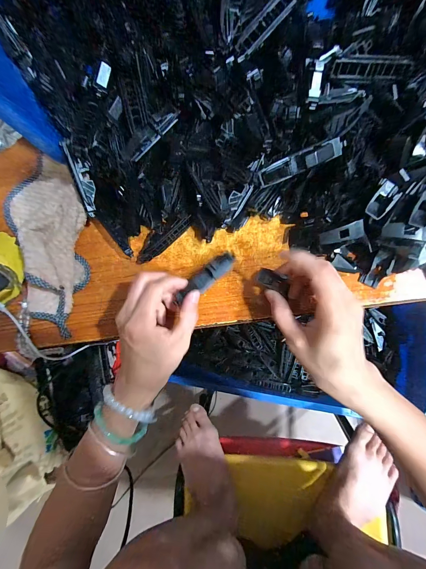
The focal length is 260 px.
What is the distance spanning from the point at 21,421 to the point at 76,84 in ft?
2.25

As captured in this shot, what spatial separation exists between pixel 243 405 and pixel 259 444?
33.0cm

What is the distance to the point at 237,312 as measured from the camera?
28.6 cm

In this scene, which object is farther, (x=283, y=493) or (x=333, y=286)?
(x=283, y=493)

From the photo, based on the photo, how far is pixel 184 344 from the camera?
24.5 centimetres

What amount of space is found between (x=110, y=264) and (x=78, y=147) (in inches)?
5.04

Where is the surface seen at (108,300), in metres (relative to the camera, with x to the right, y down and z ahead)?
(-0.126, 0.019, 0.309)

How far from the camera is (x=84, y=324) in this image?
305mm

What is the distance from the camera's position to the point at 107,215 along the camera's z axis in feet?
0.96

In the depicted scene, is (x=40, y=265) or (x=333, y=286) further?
(x=40, y=265)

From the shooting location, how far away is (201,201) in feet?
0.86

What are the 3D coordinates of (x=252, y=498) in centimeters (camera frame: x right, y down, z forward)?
(6.5, 35.4, 42.4)

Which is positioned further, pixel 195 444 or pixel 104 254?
pixel 195 444

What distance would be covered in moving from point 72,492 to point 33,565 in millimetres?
56

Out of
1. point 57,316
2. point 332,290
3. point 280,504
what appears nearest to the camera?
point 332,290

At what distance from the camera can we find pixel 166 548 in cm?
21.4

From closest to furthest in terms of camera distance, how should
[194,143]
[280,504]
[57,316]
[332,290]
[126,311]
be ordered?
[332,290] < [126,311] < [194,143] < [57,316] < [280,504]

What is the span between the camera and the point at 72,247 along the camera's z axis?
0.30m

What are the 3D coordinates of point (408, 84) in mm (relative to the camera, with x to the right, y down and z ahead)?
(175, -179, 230)

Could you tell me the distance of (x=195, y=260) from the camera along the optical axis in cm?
29.9

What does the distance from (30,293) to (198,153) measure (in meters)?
0.24

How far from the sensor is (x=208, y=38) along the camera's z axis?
0.23 metres

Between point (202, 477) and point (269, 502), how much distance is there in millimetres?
117
